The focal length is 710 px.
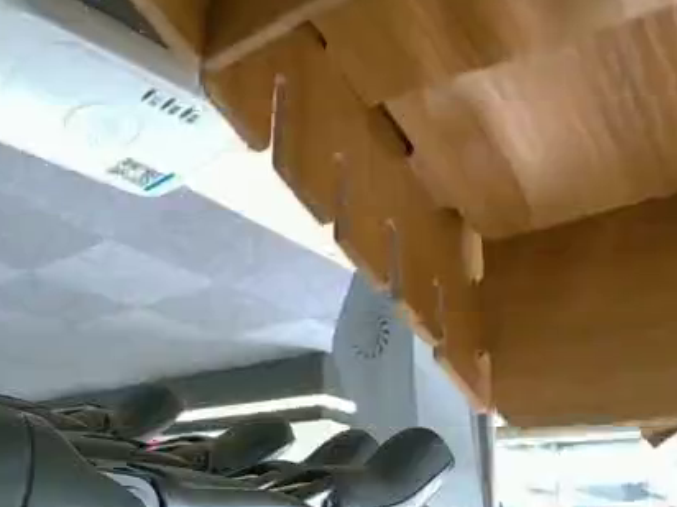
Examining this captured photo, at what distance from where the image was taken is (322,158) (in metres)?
0.179

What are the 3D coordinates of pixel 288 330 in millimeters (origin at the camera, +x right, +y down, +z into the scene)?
(-236, 351, 3220)

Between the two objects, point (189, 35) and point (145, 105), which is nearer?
point (189, 35)

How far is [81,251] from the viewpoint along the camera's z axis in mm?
2386

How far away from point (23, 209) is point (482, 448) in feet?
4.893

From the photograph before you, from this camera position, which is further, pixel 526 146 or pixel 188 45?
pixel 526 146

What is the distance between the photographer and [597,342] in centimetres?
20.2

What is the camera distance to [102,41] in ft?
0.719

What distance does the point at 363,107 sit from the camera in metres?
0.202

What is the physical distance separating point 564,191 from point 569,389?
56 millimetres

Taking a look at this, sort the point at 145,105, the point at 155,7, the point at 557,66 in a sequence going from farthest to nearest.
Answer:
the point at 145,105, the point at 557,66, the point at 155,7

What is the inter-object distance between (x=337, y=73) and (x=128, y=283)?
8.475 feet

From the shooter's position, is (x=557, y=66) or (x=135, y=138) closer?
(x=557, y=66)

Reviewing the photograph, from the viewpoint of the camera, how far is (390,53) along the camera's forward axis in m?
0.182

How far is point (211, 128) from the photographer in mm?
264

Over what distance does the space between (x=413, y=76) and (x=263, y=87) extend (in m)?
0.041

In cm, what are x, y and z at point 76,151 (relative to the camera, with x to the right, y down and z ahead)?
(-10.4, -4.0, 27.3)

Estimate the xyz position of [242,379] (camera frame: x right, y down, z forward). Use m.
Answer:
(-0.523, 0.679, 3.766)

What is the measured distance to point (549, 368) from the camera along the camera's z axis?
8.20 inches

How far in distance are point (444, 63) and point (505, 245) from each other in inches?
2.89

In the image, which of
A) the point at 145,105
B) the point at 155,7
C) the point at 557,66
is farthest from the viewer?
the point at 145,105

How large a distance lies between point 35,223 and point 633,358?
2238 millimetres

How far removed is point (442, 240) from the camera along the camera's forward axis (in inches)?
8.66
